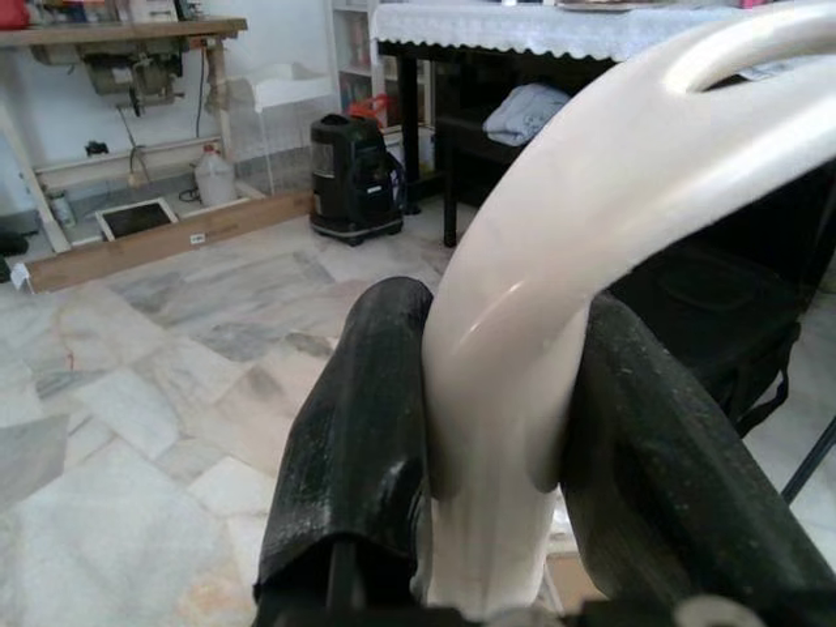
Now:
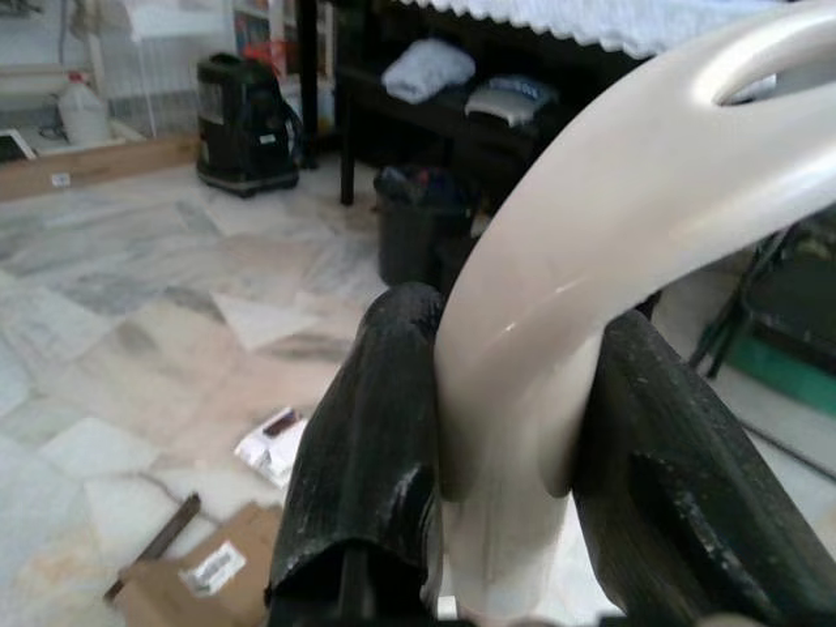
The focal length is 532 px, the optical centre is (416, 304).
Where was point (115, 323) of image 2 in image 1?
[246, 368]
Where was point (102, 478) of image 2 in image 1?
[241, 516]
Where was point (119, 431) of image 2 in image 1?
[254, 471]
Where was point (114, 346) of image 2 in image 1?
[246, 390]
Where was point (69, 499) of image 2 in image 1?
[215, 534]
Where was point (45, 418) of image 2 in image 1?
[192, 458]
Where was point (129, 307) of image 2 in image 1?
[257, 353]
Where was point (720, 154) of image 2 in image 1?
moved
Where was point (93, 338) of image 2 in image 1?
[228, 383]
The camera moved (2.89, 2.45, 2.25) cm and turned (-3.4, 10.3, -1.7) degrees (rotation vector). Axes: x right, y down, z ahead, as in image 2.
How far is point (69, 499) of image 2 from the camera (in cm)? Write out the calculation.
Same point in image 1: (215, 534)
Lens distortion: small
Corrected for the turn = (215, 534) rotated by (3.4, -10.3, 1.7) degrees = (96, 508)
Disparity in x = 96 - 69 = 27 px
Pixels from centre = 96 - 416 = -320 px
Depth = (focal length * move right - pixels from centre * move ahead) / disparity = (532 * 2.89 - (-320) * 2.25) / 27 = (1537.48 - (-720)) / 27 = 2257.48 / 27 = 83.6 cm
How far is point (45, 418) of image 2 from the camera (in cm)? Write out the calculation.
Same point in image 1: (192, 458)
Lens distortion: small
Corrected for the turn = (192, 458) rotated by (3.4, -10.3, 1.7) degrees = (69, 429)
Disparity in x = 69 - 45 = 24 px
Pixels from centre = 69 - 416 = -347 px
Depth = (focal length * move right - pixels from centre * move ahead) / disparity = (532 * 2.89 - (-347) * 2.25) / 24 = (1537.48 - (-780.75)) / 24 = 2318.23 / 24 = 96.6 cm
